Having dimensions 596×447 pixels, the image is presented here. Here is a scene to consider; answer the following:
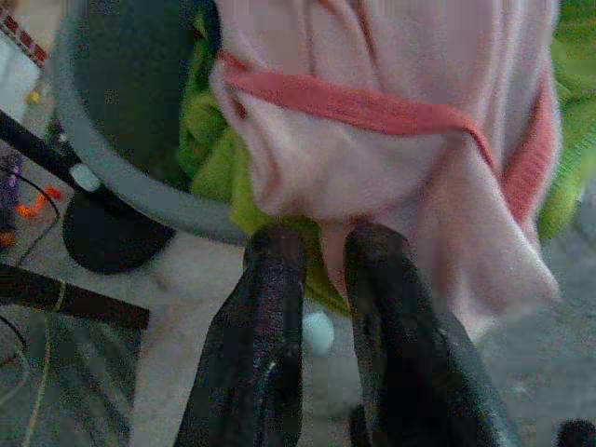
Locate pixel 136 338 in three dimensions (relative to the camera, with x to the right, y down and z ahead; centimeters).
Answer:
(-31.7, 22.0, 72.4)

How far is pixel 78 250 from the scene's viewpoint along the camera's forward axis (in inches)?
31.23

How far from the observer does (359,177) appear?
3.88 inches

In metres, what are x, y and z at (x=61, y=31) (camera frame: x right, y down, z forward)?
(-0.140, -0.114, 0.219)

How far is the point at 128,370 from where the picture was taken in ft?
2.317

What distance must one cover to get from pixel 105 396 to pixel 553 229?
79.5 cm

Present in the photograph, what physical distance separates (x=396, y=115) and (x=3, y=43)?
1.211m

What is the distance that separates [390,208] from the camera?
0.330 ft

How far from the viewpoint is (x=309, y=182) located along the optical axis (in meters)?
0.099

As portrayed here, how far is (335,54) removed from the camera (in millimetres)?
104

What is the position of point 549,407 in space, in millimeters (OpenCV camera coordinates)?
(360, 264, 541)

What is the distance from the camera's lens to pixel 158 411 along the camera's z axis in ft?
2.178

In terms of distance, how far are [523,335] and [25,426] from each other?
2.921ft

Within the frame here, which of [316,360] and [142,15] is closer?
[142,15]

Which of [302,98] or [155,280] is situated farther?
[155,280]

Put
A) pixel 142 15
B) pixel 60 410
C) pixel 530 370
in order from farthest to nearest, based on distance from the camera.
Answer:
pixel 60 410 → pixel 530 370 → pixel 142 15

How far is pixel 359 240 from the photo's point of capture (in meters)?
0.089

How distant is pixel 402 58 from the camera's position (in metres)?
0.099

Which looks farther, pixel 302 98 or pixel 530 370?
pixel 530 370

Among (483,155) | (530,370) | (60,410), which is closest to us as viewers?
(483,155)

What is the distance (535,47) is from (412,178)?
51mm

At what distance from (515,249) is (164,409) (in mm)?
719

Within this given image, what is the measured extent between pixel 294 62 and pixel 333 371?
59.5cm
